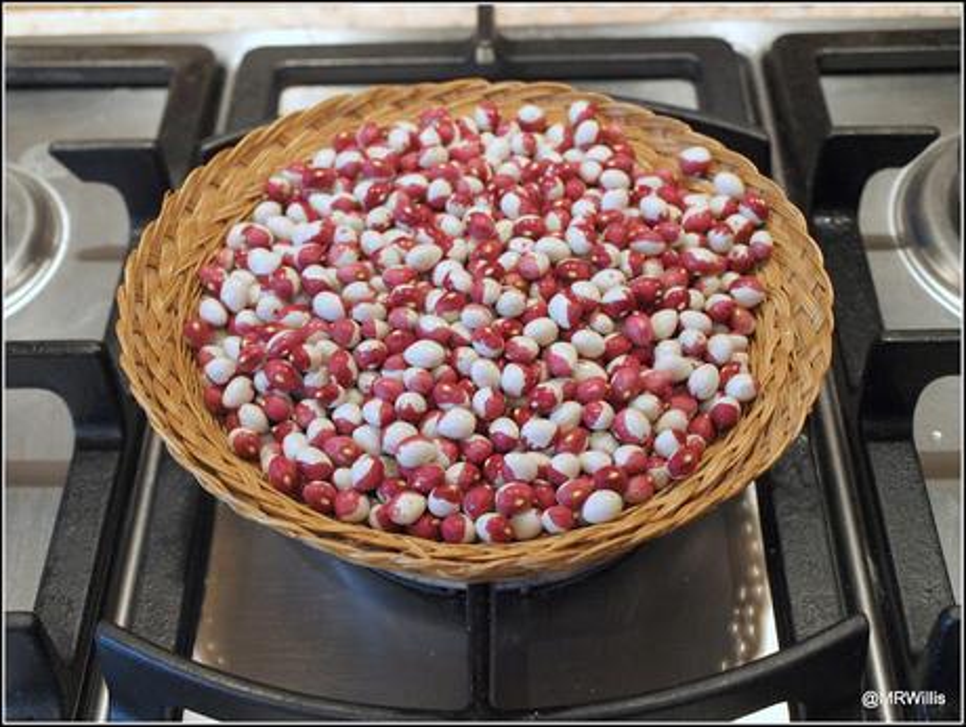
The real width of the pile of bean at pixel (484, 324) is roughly 204 mm.
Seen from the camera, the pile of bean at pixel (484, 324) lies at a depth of 663 mm.
